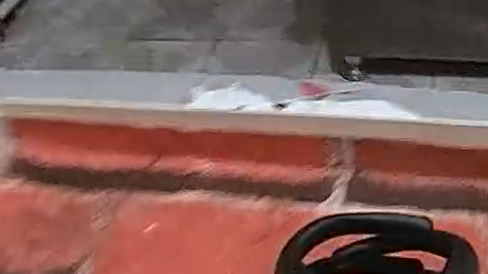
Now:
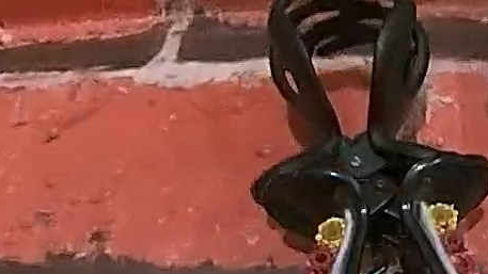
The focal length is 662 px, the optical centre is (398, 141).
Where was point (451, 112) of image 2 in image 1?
out of view
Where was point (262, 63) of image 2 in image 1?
[402, 210]
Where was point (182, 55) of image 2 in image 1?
[347, 198]
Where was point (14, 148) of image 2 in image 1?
[226, 246]
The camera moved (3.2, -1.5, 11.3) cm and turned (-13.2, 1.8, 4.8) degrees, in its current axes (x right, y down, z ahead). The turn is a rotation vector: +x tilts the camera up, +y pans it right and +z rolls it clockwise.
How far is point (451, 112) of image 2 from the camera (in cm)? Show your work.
Match in image 1: out of view, so can't triangulate
Depth ≈ 17.6 cm
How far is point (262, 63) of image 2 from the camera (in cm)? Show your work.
Match in image 1: (402, 210)
Lens distortion: small
With the camera's turn undone = (402, 210) rotated by (13.2, -1.8, -4.8) degrees = (380, 57)
Disparity in x = 380 - 262 = 118 px
Pixels from centre = 380 - 398 = -18 px
Depth = (focal length * move right - pixels from centre * move ahead) / disparity = (662 * 3.2 - (-18) * 11.3) / 118 = (2118.4 - (-203.4)) / 118 = 2321.8 / 118 = 19.7 cm
